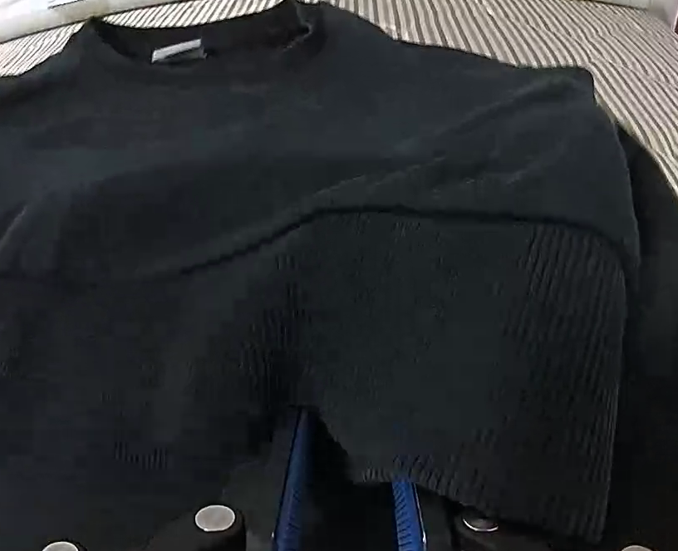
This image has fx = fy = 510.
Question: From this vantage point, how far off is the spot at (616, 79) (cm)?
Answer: 29.8 centimeters

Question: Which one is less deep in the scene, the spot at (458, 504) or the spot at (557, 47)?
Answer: the spot at (458, 504)

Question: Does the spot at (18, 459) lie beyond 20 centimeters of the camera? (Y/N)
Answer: N

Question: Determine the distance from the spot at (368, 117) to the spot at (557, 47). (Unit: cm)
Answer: 19.8 centimeters

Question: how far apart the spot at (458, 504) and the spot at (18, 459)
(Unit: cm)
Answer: 12.6 centimeters

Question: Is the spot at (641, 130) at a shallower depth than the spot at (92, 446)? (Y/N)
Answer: N

